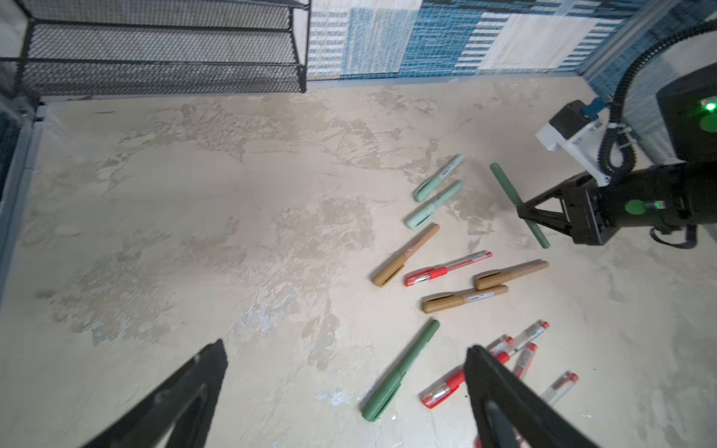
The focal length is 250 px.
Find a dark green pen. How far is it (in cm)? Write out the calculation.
Location: (384, 392)
Edge pixels: (366, 419), (435, 320)
Size in pixels = sqrt((435 - 366)**2 + (419 - 320)**2) = 121 px
Physical size ~ 13.5 cm
Distance = focal length * physical size / size in pixels = 250 * 13.5 / 121 = 27.9 cm
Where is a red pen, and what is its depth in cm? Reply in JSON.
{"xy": [431, 273], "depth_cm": 34.9}
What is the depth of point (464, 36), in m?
0.512
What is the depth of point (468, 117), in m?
0.508
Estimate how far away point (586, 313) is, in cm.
37.6
